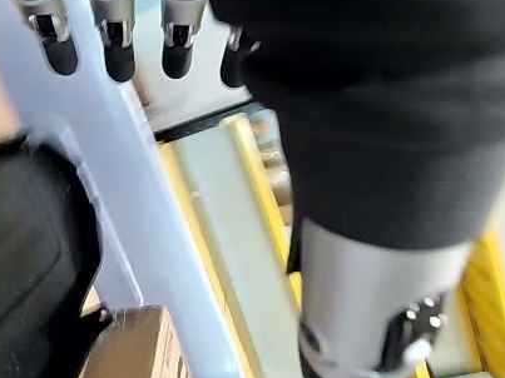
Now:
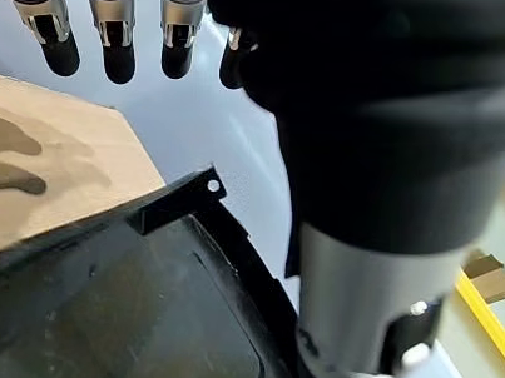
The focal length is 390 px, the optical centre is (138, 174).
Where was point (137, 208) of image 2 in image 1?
out of view
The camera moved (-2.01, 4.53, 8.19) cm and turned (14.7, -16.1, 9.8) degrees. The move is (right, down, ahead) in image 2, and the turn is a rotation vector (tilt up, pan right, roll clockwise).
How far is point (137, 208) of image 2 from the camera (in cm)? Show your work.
Same point in image 1: out of view, so can't triangulate
Depth by eye ≈ 15.3 cm
